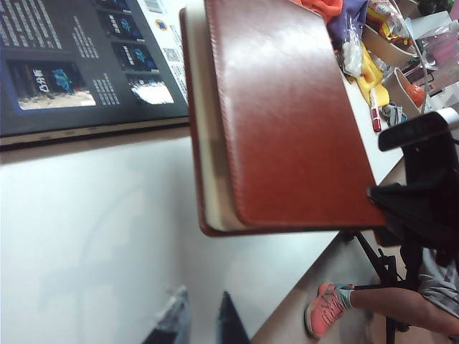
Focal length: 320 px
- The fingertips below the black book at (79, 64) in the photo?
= yes
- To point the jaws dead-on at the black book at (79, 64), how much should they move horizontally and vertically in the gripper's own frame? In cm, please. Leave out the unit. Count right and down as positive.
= [-12.8, -2.5]
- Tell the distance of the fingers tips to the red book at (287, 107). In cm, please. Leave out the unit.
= 17.4
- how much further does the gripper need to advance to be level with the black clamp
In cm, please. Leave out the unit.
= 17.5
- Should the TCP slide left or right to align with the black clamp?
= right
